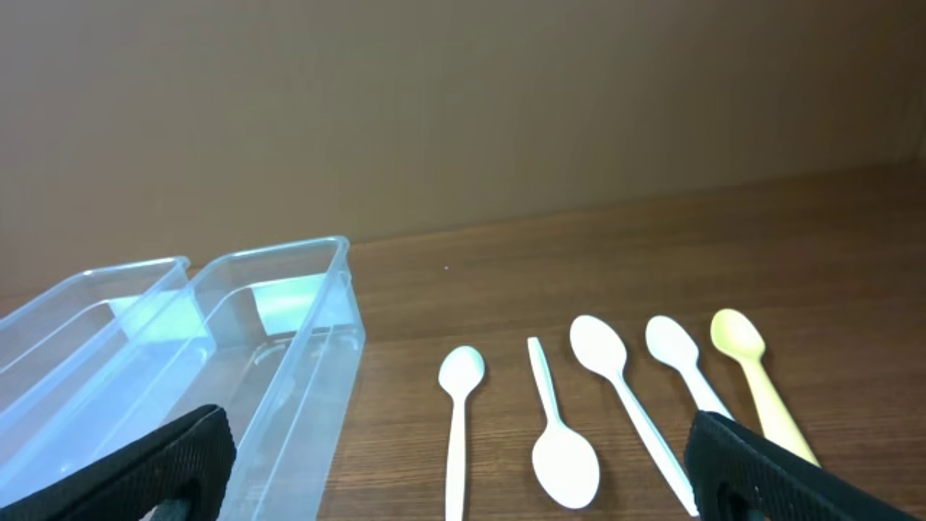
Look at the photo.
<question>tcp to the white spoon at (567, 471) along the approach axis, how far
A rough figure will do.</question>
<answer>12 centimetres</answer>
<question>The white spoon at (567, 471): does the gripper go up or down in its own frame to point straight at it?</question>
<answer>down</answer>
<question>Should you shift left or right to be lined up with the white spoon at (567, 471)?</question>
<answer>right</answer>
